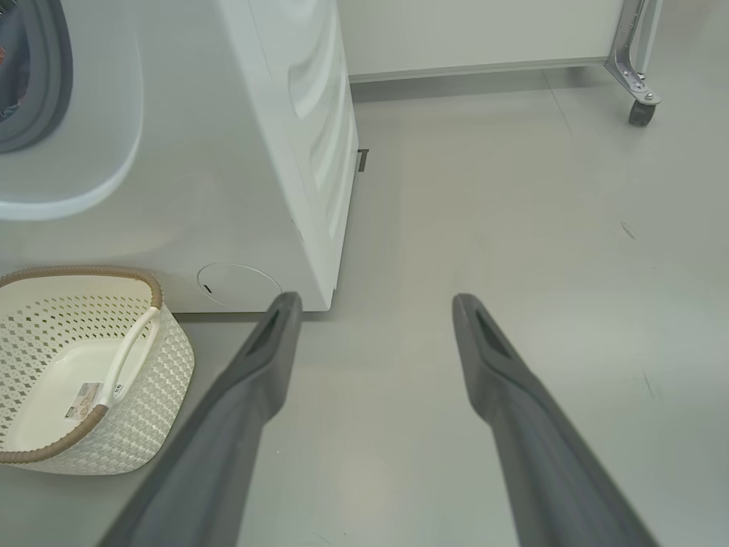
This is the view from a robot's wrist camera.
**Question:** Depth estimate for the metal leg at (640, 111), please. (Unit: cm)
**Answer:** 74.0 centimeters

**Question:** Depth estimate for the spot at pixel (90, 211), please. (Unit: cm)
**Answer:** 38.4 centimeters

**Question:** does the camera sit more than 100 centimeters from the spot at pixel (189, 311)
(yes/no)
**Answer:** No

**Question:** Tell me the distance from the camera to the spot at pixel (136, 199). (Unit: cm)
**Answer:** 37.0 centimeters

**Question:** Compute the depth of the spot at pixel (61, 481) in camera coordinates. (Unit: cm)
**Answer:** 43.7 centimeters

